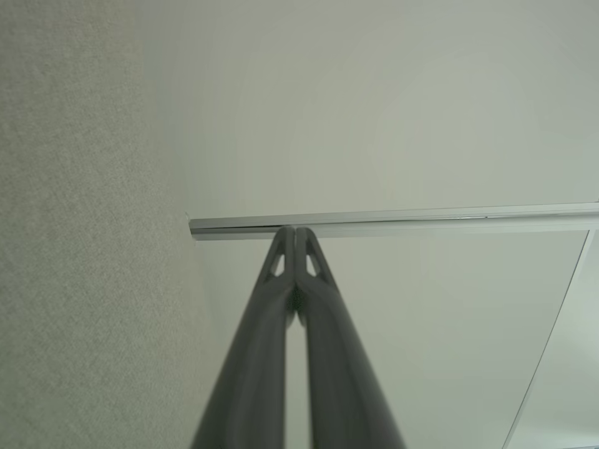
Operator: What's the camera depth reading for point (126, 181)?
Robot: ~0.273 m.
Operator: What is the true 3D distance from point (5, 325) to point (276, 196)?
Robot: ~0.587 m.
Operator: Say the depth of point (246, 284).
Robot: ~0.820 m.
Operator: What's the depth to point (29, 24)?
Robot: ~0.176 m.
